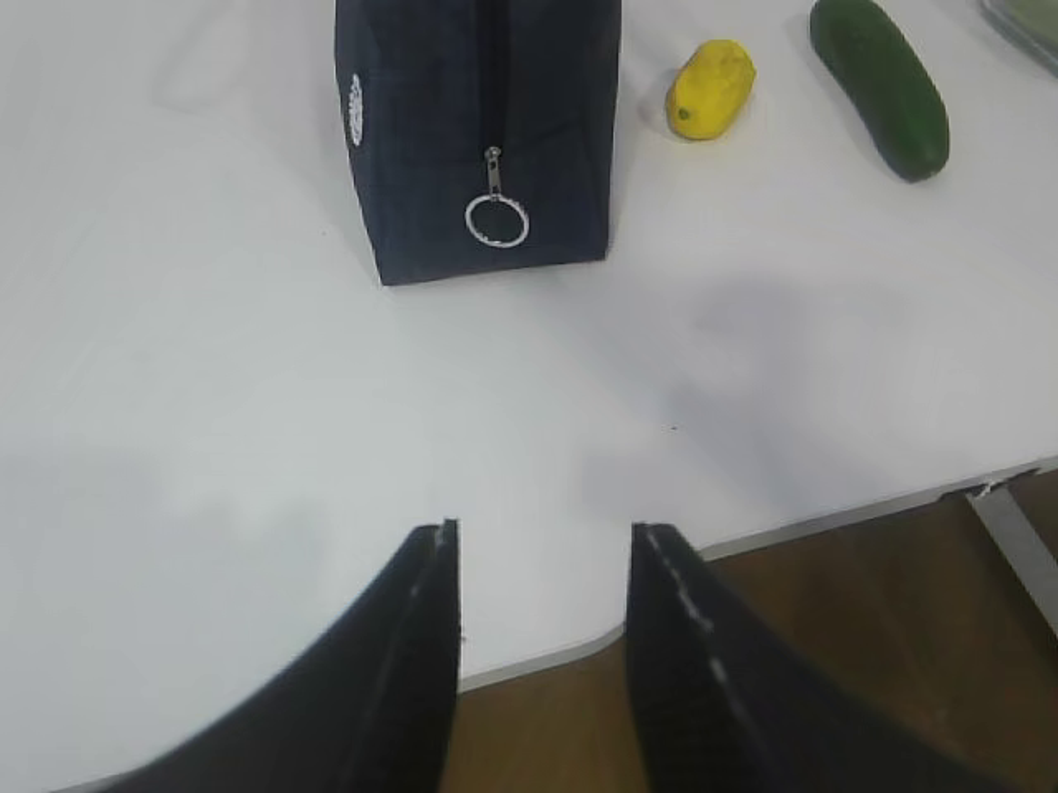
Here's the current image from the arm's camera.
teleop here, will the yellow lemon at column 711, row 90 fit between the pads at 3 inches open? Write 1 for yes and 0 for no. 1
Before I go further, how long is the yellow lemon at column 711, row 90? 2.4 inches.
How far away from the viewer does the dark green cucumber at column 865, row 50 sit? 19.5 inches.
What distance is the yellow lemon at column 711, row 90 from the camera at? 18.4 inches.
